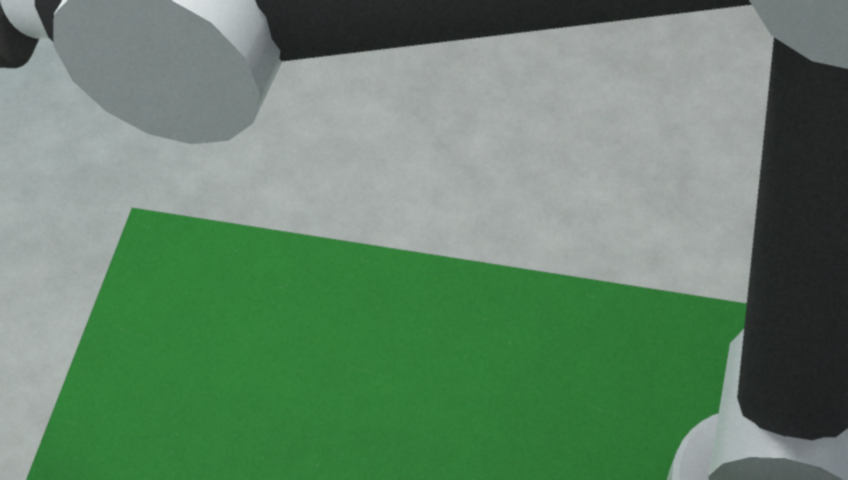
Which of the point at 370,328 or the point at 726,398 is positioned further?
the point at 370,328

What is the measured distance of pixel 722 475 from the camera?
30.58 inches

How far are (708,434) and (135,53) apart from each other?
525 millimetres

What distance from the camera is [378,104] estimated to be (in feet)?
6.62

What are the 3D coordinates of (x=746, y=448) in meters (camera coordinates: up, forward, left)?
(-0.121, 0.757, -0.188)

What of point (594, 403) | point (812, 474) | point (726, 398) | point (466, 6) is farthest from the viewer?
point (594, 403)

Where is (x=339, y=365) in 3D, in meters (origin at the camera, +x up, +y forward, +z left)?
(-0.093, 0.958, 0.062)

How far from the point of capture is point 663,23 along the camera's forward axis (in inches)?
83.94

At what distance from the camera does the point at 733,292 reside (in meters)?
1.82

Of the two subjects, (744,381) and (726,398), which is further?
(726,398)

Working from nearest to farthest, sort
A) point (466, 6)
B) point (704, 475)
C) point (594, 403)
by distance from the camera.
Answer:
1. point (466, 6)
2. point (704, 475)
3. point (594, 403)

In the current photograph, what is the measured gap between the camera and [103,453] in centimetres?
91.3

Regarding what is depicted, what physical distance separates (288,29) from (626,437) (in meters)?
0.50

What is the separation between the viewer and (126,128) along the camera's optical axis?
1979 mm

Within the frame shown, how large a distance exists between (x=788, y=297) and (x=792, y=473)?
150mm

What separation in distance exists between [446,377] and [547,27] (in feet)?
1.54

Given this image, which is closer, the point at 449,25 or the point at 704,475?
the point at 449,25

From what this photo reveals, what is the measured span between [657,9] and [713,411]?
501 millimetres

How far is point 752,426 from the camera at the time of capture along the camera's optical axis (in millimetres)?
764

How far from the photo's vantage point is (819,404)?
2.352 ft

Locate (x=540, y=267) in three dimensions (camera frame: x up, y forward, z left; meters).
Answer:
(-0.039, 1.843, -0.165)

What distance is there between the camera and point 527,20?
1.683 ft

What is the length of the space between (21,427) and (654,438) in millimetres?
1023
